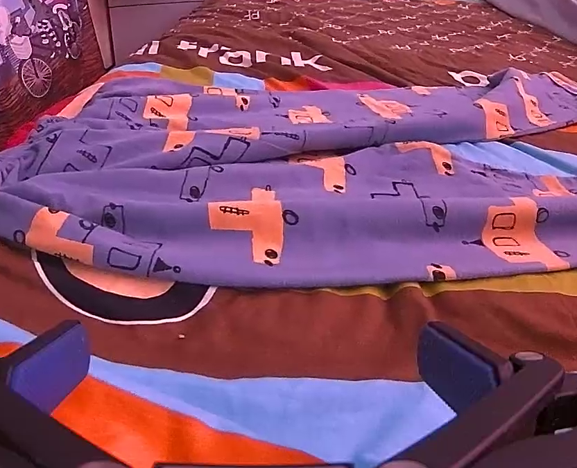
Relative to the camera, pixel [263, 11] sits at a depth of 0.990 m.
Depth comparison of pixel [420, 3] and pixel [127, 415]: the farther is pixel [420, 3].
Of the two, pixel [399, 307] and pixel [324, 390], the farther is pixel [399, 307].
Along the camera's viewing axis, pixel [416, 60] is 0.691 m out.
